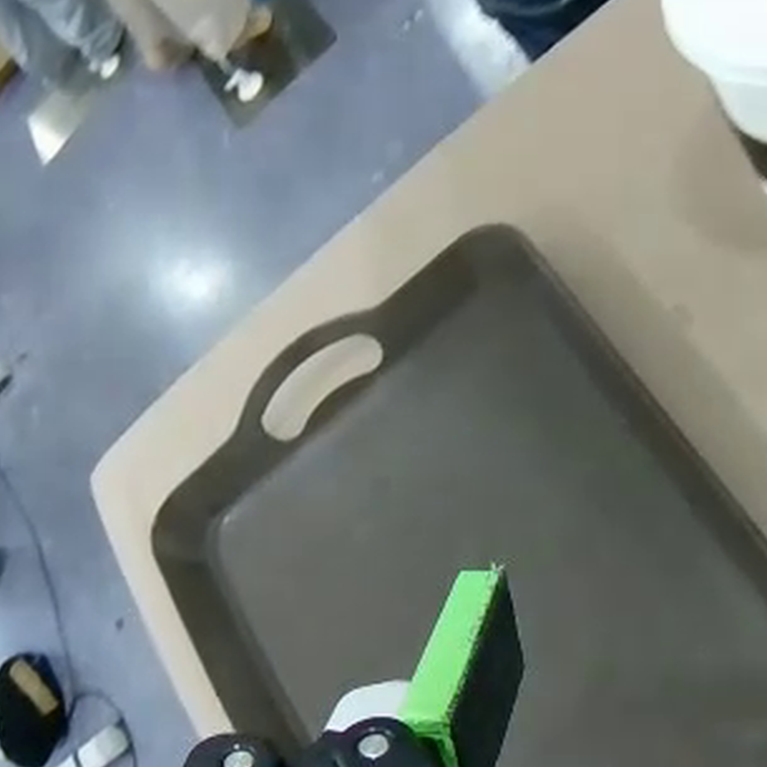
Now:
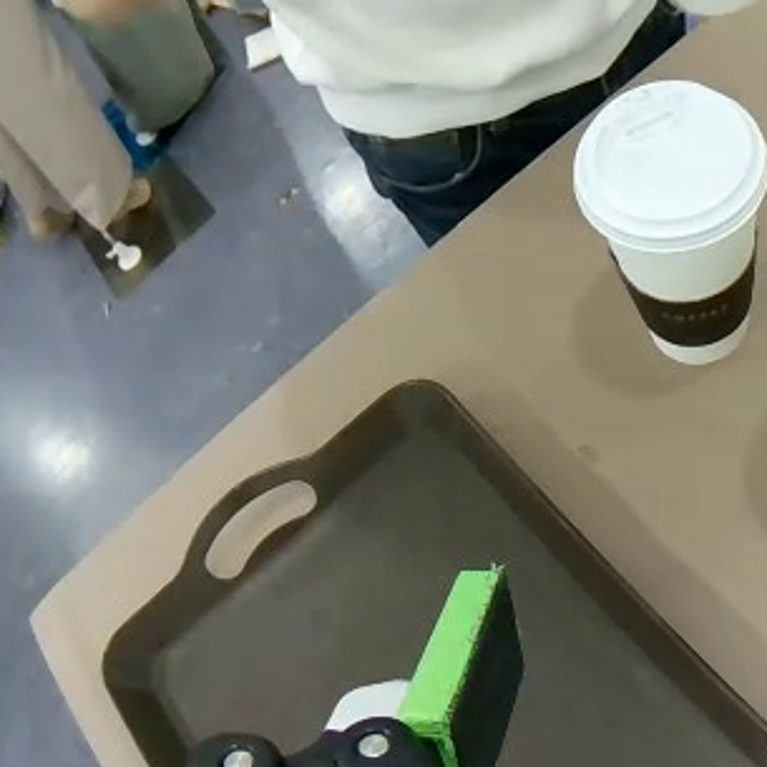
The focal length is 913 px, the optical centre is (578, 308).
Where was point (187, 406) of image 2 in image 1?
[305, 235]
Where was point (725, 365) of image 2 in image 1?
out of view
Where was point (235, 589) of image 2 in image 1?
[294, 451]
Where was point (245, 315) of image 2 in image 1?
[365, 142]
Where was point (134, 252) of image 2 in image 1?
[255, 80]
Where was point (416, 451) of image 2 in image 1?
[491, 303]
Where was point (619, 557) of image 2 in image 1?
[709, 436]
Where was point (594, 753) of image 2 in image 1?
[663, 659]
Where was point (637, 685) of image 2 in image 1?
[717, 586]
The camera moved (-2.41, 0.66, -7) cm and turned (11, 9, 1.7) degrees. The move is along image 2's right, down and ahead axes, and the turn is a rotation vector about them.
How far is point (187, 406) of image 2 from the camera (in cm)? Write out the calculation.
In image 1: (305, 235)
Lens distortion: too large to triangulate
Depth by eye ≈ 167.8 cm
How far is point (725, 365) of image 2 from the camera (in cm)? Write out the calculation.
In image 1: out of view, so can't triangulate
Depth by eye ≈ 53.3 cm
